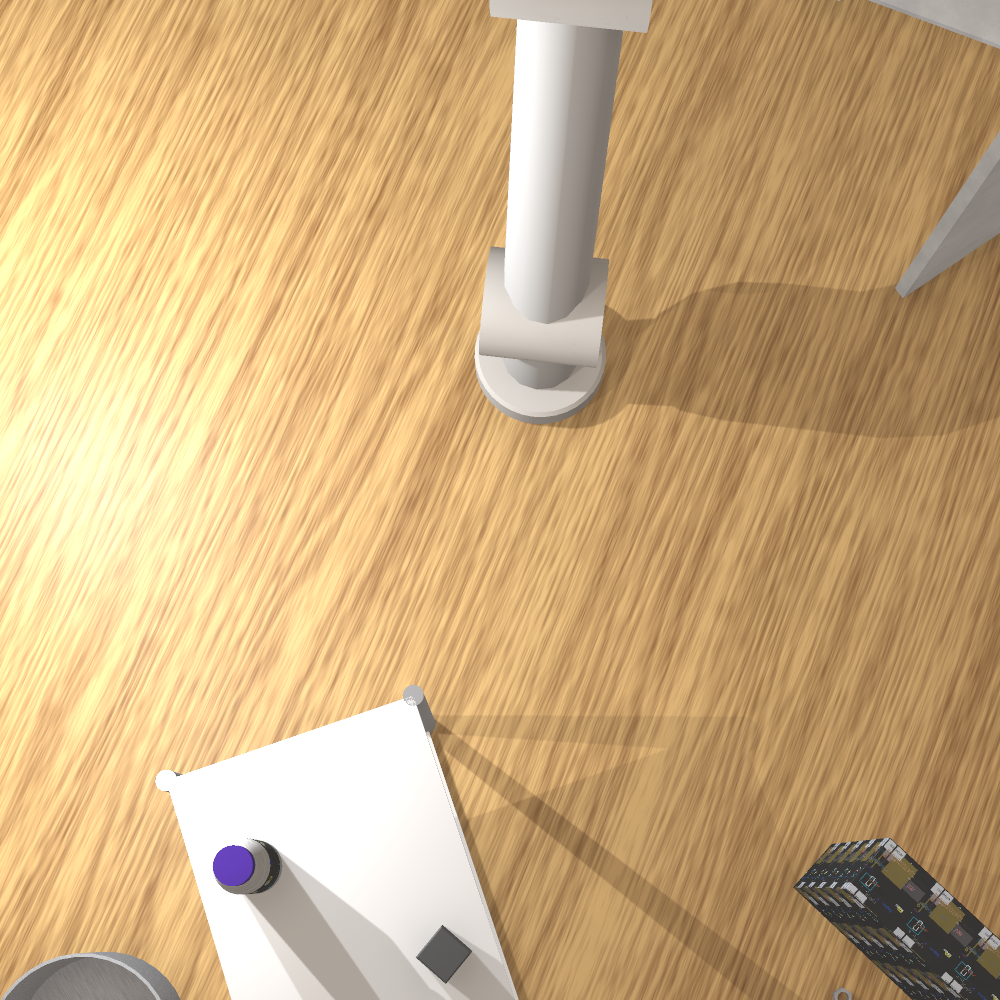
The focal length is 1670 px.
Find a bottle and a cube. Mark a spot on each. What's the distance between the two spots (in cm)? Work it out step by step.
Bottle: pixel (247, 866), depth ≈ 124.6 cm
Cube: pixel (444, 954), depth ≈ 132.1 cm
Offset in the image plane ≈ 16.9 cm
Depth offset = 132.1 - 124.6 = 7.5 cm
Total distance = √(offset in the image plane² + depth offset²) = √(16.9² + 7.5²) = 18.5 cm
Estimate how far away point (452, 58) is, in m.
1.816
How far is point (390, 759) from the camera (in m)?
1.386
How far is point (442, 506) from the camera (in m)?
1.705
